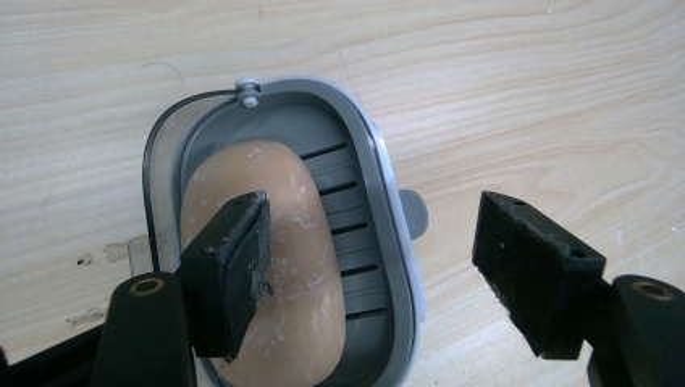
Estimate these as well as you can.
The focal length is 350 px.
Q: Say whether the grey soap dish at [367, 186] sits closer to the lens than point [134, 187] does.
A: Yes.
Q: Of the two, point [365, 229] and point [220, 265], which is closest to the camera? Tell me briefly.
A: Point [220, 265].
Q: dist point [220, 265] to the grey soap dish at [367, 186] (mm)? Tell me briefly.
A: roughly 70 mm
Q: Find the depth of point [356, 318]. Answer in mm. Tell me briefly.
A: 129 mm.
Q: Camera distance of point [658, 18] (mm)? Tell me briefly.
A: Somewhere near 285 mm.
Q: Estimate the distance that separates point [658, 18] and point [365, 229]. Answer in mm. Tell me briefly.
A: About 331 mm apart.
